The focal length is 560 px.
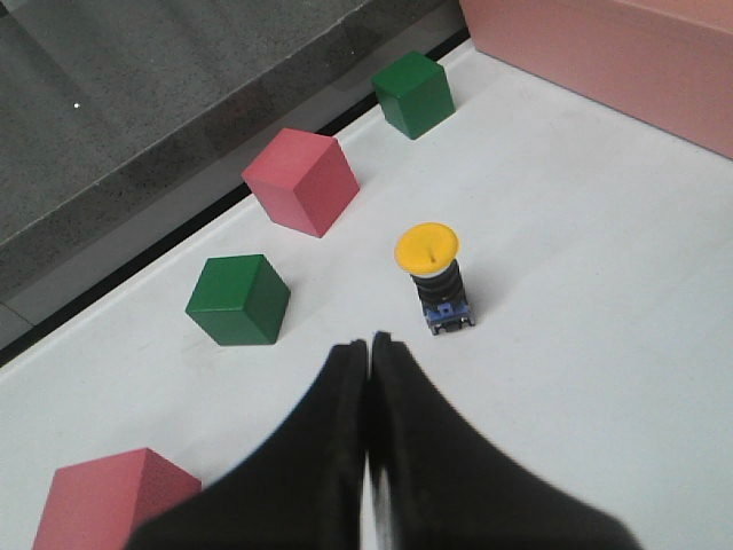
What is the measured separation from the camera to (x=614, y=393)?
0.309m

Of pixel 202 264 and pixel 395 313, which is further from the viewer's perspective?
pixel 202 264

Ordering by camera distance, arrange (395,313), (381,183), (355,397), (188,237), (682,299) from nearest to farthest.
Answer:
1. (355,397)
2. (682,299)
3. (395,313)
4. (381,183)
5. (188,237)

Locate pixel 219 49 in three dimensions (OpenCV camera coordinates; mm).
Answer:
(-140, -188, 533)

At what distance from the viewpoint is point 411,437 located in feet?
0.259

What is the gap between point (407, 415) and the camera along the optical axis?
8.6cm

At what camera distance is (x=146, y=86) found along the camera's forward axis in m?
0.536

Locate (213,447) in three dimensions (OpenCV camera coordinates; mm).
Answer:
(-102, 131, 375)

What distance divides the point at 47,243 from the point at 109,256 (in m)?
0.054

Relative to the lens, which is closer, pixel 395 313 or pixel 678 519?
pixel 678 519

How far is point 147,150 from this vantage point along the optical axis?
18.04 inches

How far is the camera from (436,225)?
1.083 ft

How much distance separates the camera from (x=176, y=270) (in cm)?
50.3

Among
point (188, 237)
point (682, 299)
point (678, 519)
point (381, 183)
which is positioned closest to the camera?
point (678, 519)

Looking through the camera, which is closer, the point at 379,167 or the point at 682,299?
the point at 682,299

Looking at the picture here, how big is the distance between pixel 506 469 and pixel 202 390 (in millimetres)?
373

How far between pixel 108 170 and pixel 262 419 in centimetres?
24.0

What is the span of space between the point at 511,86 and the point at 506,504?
0.488m

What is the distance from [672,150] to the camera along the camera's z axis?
15.56 inches

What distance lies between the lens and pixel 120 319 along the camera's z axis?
0.488m

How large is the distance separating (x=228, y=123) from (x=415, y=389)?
0.429 metres

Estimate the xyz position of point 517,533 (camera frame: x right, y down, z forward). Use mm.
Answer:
(15, 28, 56)

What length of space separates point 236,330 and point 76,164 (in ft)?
0.711
